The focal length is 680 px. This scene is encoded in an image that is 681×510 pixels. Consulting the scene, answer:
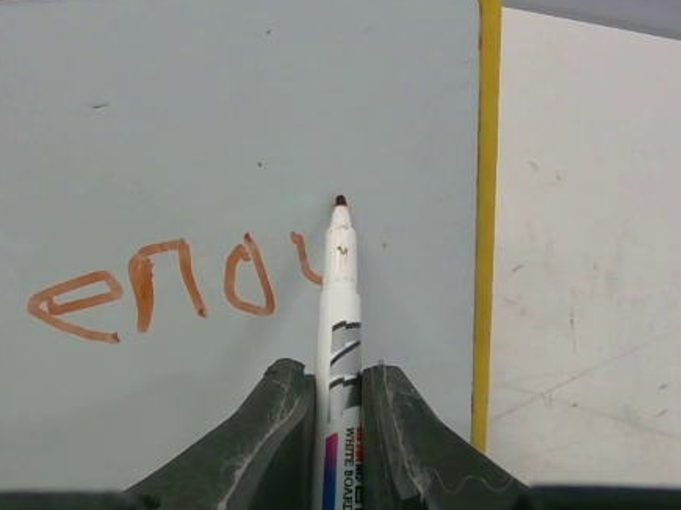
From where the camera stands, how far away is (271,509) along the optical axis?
7.3 centimetres

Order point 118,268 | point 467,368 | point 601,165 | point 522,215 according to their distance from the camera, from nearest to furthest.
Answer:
point 118,268, point 467,368, point 522,215, point 601,165

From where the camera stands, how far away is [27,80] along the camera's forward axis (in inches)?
5.67

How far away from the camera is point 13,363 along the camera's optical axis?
0.166 metres

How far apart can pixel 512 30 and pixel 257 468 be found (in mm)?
476

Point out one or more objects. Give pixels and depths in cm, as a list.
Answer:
- slim white marker (338, 310): 14.9 cm

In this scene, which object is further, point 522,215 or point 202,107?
point 522,215

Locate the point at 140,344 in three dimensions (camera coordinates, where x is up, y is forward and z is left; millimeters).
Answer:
(-23, 176, 52)

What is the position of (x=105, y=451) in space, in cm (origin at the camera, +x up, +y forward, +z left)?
(-5.4, 18.6, 6.5)

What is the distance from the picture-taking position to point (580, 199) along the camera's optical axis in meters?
0.402

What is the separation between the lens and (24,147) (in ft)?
0.487

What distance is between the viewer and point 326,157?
0.171 m

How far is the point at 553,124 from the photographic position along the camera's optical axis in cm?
44.1

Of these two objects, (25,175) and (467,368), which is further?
(467,368)

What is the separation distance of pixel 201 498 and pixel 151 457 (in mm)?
129

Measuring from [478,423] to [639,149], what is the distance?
290 millimetres

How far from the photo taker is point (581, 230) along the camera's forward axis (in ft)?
1.270
